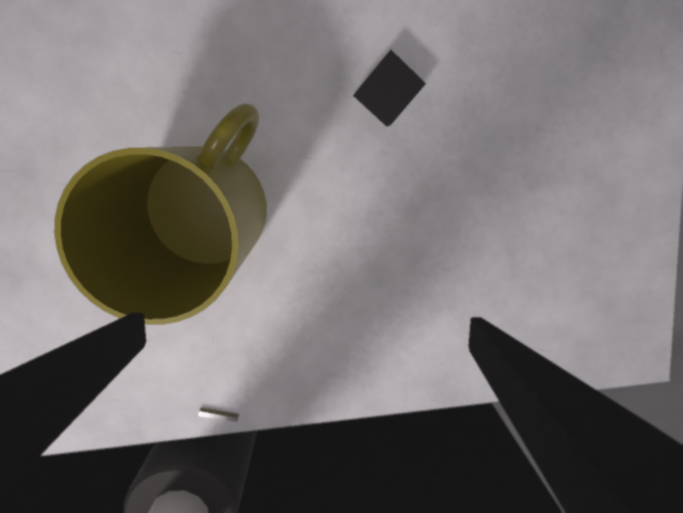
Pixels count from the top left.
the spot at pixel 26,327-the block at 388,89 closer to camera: block at 388,89
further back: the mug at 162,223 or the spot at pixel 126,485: spot at pixel 126,485
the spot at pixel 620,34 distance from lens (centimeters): 31.6
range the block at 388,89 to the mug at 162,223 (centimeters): 18.3
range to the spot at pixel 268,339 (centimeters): 35.9
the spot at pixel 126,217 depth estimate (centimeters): 29.3
